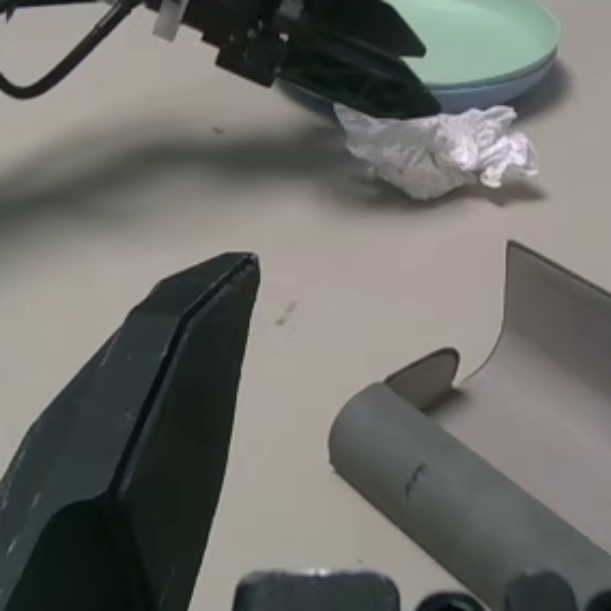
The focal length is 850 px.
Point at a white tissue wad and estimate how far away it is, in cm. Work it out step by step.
Pixel: (435, 155)
Endpoints: (349, 152), (534, 152)
Apparent size = 534 − 349 = 185 px
Actual size ≈ 8.9 cm
Distance from the camera = focal length × actual size / apparent size = 850 × 8.9 / 185 = 40.9 cm
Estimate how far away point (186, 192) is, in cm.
39.7
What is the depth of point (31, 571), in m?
0.068
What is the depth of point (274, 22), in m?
0.359
